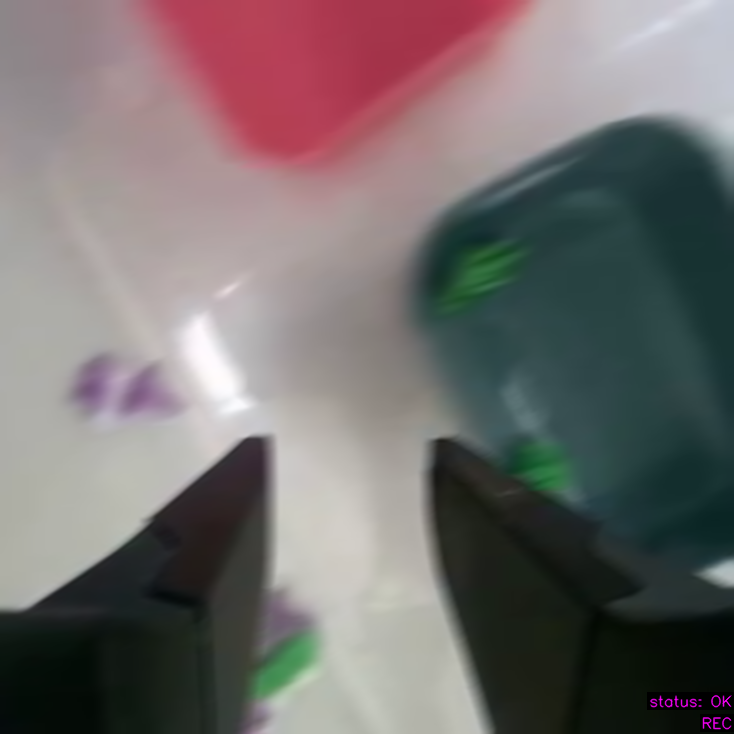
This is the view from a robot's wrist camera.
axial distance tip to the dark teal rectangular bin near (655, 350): 14.1 cm
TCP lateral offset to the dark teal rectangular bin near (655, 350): Right: 12.3 cm
